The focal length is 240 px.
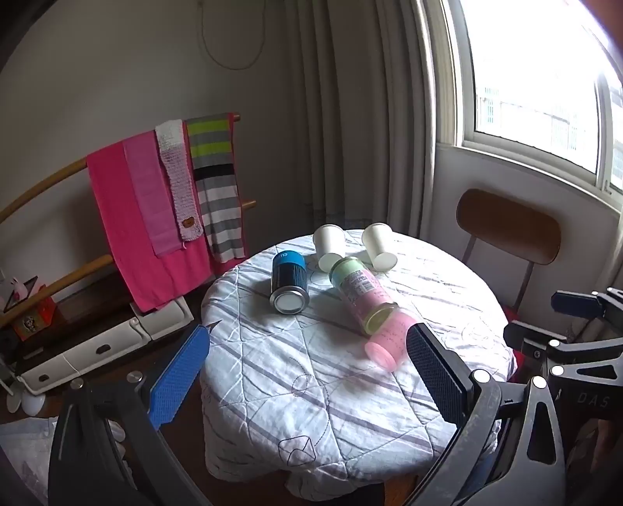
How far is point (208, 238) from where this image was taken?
109.9 centimetres

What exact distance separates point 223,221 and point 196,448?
3.454 ft

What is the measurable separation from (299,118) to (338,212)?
662mm

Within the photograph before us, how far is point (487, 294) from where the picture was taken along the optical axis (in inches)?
14.87

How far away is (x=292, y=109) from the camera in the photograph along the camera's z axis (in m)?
1.422

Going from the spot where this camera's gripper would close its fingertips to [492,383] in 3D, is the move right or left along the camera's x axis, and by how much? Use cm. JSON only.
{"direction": "right", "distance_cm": 6.6}

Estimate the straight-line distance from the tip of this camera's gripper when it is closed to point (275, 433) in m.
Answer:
0.196

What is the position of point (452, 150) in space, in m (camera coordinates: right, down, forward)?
(0.593, -0.428, 0.770)

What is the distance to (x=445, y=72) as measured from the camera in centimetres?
62.1

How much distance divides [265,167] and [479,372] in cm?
159.3

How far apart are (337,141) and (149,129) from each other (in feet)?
3.414

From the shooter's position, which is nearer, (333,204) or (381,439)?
(381,439)

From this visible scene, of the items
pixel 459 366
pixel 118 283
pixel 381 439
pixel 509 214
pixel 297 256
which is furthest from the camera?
pixel 118 283

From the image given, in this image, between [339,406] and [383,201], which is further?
[383,201]

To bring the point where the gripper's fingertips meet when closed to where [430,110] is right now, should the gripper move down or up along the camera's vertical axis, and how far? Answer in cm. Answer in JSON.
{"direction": "up", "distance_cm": 57.4}

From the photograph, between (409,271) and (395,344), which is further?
(409,271)

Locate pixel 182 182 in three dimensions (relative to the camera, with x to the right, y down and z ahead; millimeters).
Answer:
(-553, -330, 933)

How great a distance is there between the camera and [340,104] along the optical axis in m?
1.013

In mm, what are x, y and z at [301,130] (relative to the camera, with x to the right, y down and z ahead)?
(-26, -796, 1377)

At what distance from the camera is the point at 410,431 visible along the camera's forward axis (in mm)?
203

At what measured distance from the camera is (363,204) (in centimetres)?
123.3

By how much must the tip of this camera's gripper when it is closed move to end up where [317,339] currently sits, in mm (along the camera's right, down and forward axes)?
(18, 90, 215)

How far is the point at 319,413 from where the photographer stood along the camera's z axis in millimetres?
242

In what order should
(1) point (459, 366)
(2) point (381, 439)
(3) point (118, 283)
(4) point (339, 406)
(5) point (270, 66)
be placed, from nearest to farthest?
1. (1) point (459, 366)
2. (2) point (381, 439)
3. (4) point (339, 406)
4. (3) point (118, 283)
5. (5) point (270, 66)

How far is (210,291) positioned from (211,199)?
2.256 feet

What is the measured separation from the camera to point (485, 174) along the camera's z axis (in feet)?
2.287

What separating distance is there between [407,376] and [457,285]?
0.795 feet
